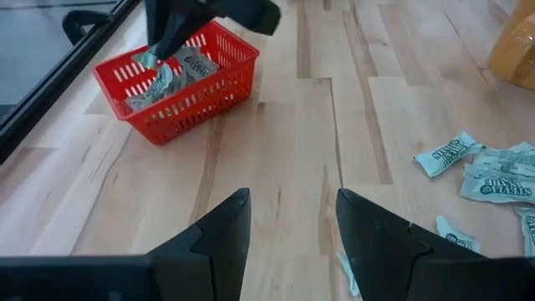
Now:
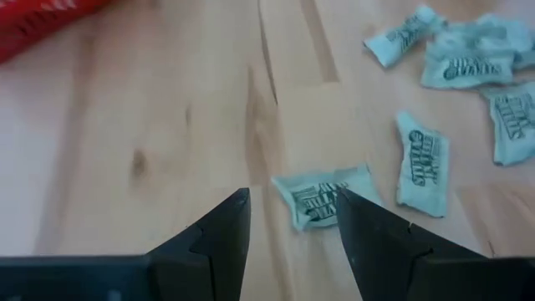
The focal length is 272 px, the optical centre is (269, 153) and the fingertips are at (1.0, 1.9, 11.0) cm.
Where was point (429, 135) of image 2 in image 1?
[462, 239]
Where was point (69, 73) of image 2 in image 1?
[203, 157]
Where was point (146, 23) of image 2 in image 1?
[255, 125]
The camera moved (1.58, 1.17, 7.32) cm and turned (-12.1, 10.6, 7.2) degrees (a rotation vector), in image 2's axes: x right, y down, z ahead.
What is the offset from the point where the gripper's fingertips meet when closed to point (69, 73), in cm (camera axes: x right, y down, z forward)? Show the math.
In image 1: (203, 157)
Lens distortion: small
Without the rotation = (203, 157) rotated by (12.1, -10.6, -7.2) degrees = (142, 110)
Parallax in x = 142 - 69 = 73 px
Pixels from centre = 142 - 269 = -127 px
Depth = (focal length * move right - pixels from centre * move ahead) / parallax = (272 * 1.58 - (-127) * 7.32) / 73 = (429.76 - (-929.64)) / 73 = 1359.4 / 73 = 18.6 cm
Right of the camera ~ -13.9 cm
Down from the camera ~ -5.5 cm
From the fingertips = (right, down, depth) - fingertips = (-13.9, -5.5, 18.6) - (1.0, 1.9, 11.0) = (-14.9, -7.4, 7.6) cm
Between the fingers? no
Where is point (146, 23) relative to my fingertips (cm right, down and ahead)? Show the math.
In image 1: (255, 125)
Lens distortion: small
Without the rotation = (255, 125) rotated by (12.1, -10.6, -7.2) degrees = (194, 68)
Parallax in x = 194 - 146 = 48 px
Pixels from centre = 194 - 269 = -75 px
Depth = (focal length * move right - pixels from centre * move ahead) / parallax = (272 * 1.58 - (-75) * 7.32) / 48 = (429.76 - (-549)) / 48 = 978.76 / 48 = 20.4 cm
Right of the camera ~ -9.4 cm
Down from the camera ~ -9.8 cm
From the fingertips = (right, down, depth) - fingertips = (-9.4, -9.8, 20.4) - (1.0, 1.9, 11.0) = (-10.4, -11.7, 9.4) cm
Between the fingers? no
